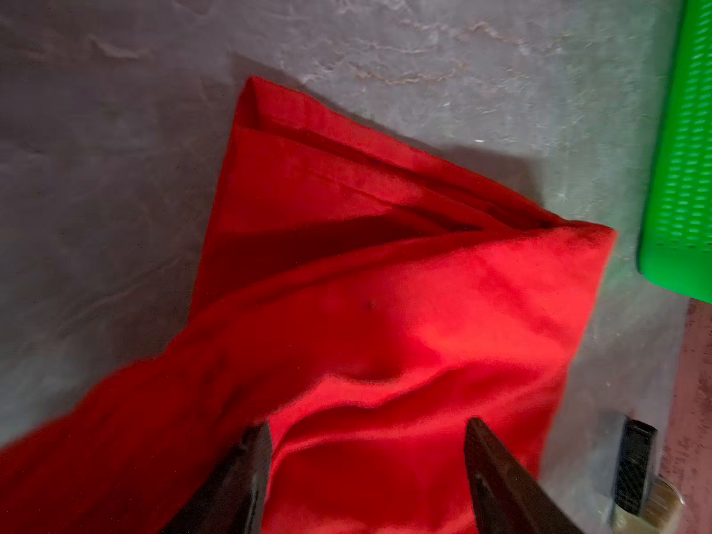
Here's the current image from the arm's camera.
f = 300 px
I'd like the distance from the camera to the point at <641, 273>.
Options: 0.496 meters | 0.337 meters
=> 0.337 meters
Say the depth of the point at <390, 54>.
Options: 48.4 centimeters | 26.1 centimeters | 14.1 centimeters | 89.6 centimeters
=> 14.1 centimeters
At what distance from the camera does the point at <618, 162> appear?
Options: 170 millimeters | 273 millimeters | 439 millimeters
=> 273 millimeters
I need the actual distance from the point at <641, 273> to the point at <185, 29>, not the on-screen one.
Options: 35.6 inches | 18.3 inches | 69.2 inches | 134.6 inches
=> 18.3 inches
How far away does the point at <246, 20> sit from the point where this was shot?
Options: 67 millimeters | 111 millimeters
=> 111 millimeters
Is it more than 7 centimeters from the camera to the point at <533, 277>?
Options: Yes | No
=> Yes
